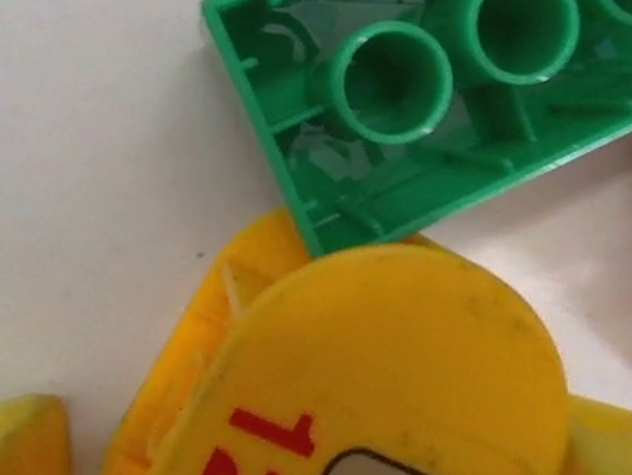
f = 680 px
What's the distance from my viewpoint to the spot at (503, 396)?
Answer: about 7.1 cm
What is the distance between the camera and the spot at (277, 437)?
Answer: about 6.8 cm
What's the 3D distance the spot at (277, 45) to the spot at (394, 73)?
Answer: about 1.6 cm
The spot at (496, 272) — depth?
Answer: about 10.3 cm
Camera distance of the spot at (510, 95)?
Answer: about 8.4 cm
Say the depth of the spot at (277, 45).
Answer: about 8.9 cm
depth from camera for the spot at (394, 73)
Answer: about 8.8 cm
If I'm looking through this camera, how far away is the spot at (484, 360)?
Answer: about 6.9 cm
